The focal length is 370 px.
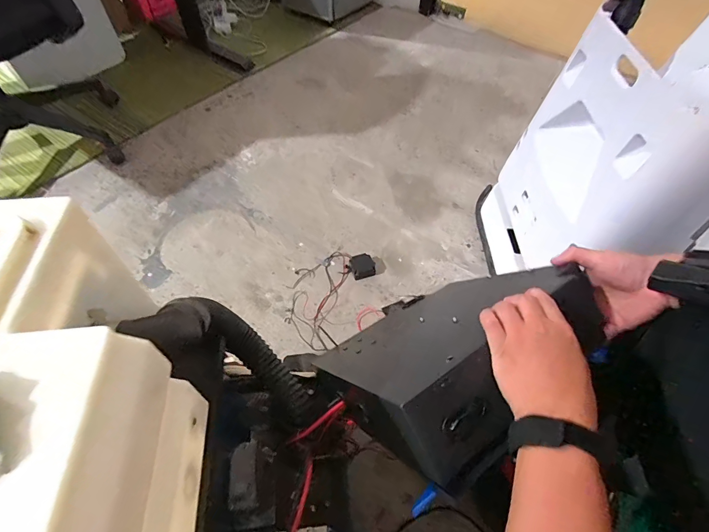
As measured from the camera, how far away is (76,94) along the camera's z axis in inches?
51.56

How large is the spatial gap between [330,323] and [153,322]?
58.7cm

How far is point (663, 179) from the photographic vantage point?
538mm

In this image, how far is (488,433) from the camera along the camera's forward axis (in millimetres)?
317

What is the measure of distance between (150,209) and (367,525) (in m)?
1.010

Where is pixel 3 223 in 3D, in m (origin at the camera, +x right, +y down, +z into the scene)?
(-0.260, -0.032, 0.279)

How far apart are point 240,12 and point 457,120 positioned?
4.287ft

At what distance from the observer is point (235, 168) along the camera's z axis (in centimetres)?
124.3

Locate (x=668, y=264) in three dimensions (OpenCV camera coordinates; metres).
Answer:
(0.320, -0.002, 0.373)

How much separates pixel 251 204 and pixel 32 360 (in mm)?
964

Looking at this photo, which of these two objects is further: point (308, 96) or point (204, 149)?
point (308, 96)

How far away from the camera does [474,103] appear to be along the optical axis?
157.4 centimetres

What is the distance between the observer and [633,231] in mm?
618

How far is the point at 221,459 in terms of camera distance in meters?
0.472

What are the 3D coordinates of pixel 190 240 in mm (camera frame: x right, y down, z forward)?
(-463, -73, 1061)

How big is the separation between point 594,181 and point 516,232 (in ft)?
0.923

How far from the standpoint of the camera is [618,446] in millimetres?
433

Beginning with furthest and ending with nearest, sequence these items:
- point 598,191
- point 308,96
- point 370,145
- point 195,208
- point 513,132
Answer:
point 308,96 > point 513,132 > point 370,145 > point 195,208 > point 598,191

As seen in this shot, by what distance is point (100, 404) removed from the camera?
0.217 metres

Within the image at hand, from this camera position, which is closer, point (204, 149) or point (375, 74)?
point (204, 149)

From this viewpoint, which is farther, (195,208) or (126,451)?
(195,208)

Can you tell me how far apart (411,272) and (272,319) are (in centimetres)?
38.2

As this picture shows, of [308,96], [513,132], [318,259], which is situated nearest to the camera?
[318,259]
